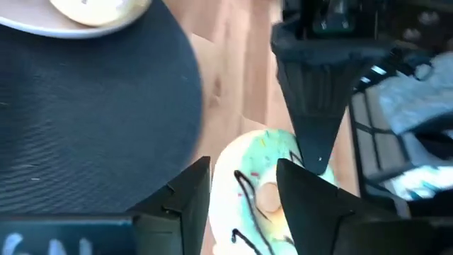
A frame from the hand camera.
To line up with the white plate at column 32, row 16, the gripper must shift left.
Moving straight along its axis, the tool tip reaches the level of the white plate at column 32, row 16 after 13.7cm.
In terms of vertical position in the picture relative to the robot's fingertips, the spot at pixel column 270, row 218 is further down.
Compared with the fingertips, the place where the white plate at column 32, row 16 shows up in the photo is higher.
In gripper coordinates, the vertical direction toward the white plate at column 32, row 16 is up.
